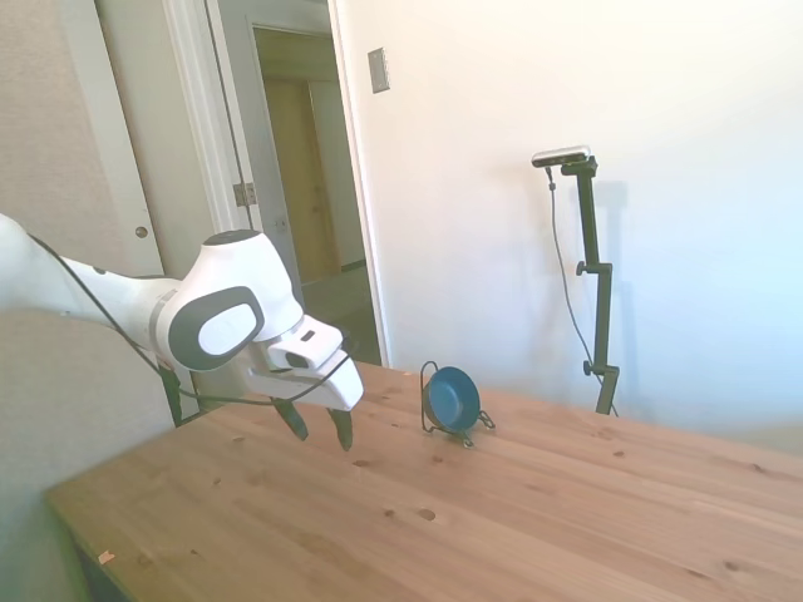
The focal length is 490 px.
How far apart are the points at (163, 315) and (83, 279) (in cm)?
9.9
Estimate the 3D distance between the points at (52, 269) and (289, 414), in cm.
36.8
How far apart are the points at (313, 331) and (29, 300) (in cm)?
29.8
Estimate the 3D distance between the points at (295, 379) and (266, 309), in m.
0.123
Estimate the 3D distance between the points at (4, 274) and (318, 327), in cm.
33.2
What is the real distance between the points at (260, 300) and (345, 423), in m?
0.230
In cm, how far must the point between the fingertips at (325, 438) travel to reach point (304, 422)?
4.5
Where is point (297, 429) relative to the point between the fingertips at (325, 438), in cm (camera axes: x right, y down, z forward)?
-4.3, -1.2, 0.5
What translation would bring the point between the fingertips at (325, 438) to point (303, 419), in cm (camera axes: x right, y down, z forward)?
-3.7, -2.6, 1.4
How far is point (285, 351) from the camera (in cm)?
61.8
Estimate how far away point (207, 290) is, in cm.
54.9
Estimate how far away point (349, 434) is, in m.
0.725
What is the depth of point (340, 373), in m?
0.632
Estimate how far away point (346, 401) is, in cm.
64.1
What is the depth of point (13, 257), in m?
0.406
